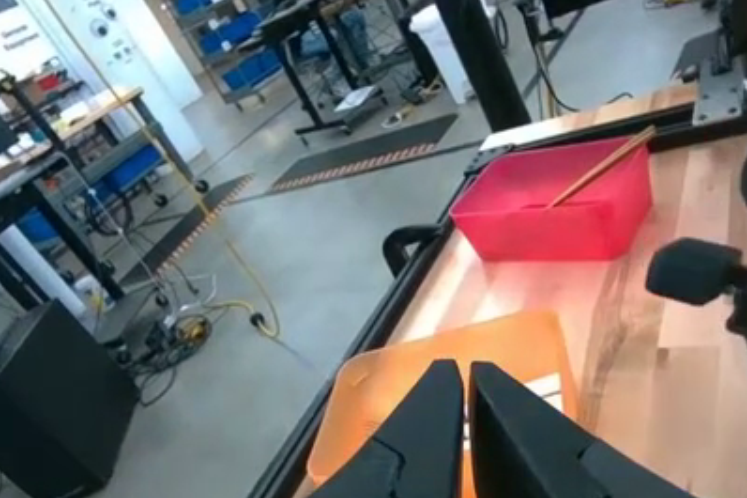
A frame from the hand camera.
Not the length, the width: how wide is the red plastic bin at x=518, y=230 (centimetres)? 20 centimetres
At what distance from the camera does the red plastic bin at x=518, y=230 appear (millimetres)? 612 millimetres
